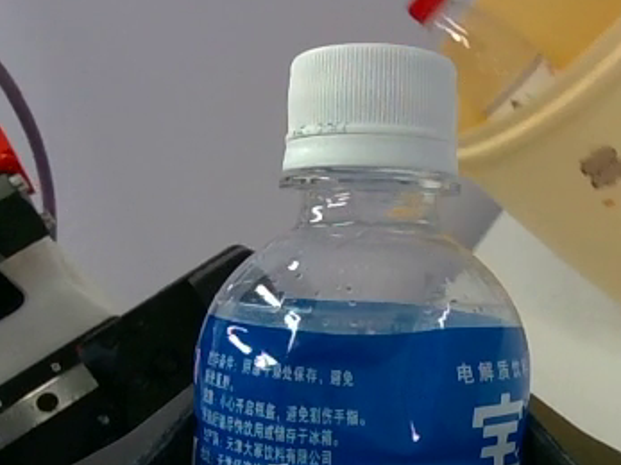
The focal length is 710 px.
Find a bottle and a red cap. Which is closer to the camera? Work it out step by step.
Bottle: pixel (364, 363), depth ≈ 9.7 cm
Red cap: pixel (428, 2), depth ≈ 53.5 cm
Depths: 9.7 < 53.5
Answer: bottle
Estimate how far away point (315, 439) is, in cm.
9.4
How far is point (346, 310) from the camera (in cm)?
10.2
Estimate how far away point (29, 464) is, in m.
0.204
